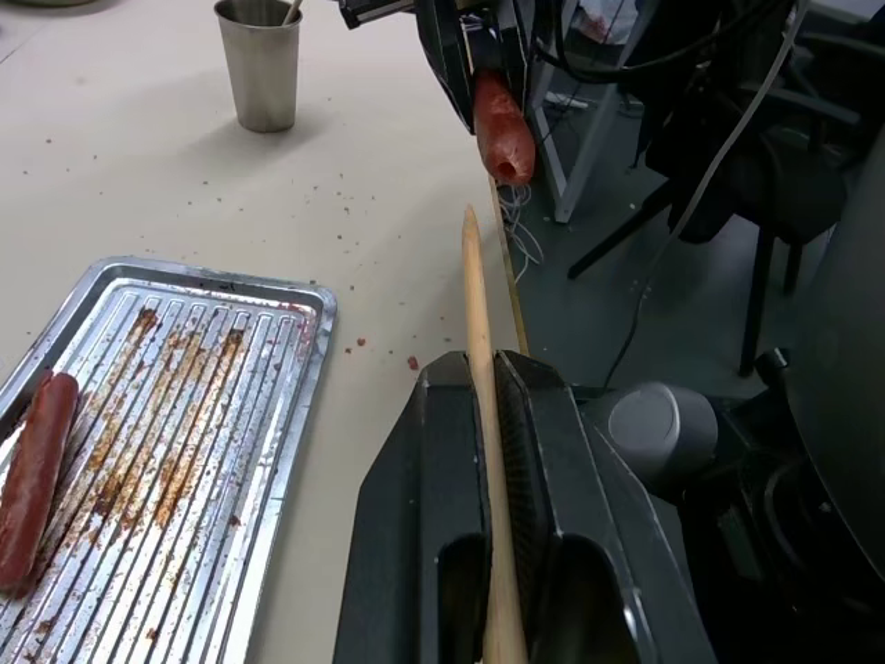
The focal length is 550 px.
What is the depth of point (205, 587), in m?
0.21
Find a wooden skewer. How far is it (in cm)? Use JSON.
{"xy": [505, 639], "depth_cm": 6.4}
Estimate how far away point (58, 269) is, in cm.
29.7
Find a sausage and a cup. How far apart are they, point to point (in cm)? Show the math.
Sausage: at (25, 498), depth ≈ 20.9 cm
Cup: at (259, 44), depth ≈ 38.7 cm
Difference in the image plane ≈ 27.2 cm
Depth difference = 38.7 - 20.9 = 17.8 cm
Distance = √(difference in the image plane² + depth difference²) = √(27.2² + 17.8²) = 32.5 cm
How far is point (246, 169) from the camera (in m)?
0.39
